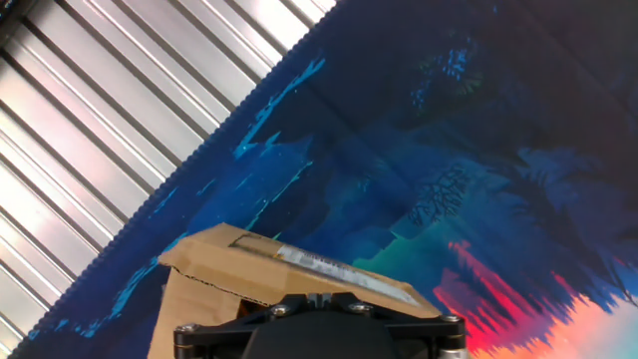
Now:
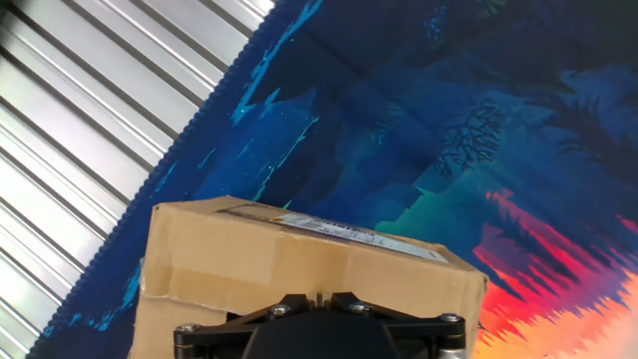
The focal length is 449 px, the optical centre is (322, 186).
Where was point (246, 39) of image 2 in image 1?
[254, 84]
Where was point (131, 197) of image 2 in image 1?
[129, 215]
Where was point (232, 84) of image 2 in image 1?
[237, 122]
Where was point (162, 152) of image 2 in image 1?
[165, 176]
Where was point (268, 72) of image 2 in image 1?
[271, 116]
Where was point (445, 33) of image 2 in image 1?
[428, 102]
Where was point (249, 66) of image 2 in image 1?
[255, 109]
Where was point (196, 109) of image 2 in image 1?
[201, 141]
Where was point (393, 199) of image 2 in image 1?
[370, 240]
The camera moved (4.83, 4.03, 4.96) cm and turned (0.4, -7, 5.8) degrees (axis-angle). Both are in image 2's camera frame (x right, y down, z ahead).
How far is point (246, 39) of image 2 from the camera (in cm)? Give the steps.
Same point in image 1: (254, 84)
Lens distortion: small
Corrected for the turn = (254, 84) rotated by (-0.4, 7, -5.8) degrees = (300, 93)
Shift in x = 300 - 246 = 54 px
Pixels from centre = 300 - 322 = -22 px
Depth = (focal length × move right - pixels from centre × move ahead) / shift = (449 × 4.83 - (-22) × 4.96) / 54 = (2168.67 - (-109.12)) / 54 = 2277.79 / 54 = 42.2 cm
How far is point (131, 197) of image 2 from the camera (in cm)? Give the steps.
Same point in image 1: (129, 215)
Lens distortion: small
Corrected for the turn = (129, 215) rotated by (-0.4, 7, -5.8) degrees = (195, 233)
Shift in x = 195 - 131 = 64 px
Pixels from centre = 195 - 322 = -127 px
Depth = (focal length × move right - pixels from centre × move ahead) / shift = (449 × 4.83 - (-127) × 4.96) / 64 = (2168.67 - (-629.92)) / 64 = 2798.59 / 64 = 43.7 cm
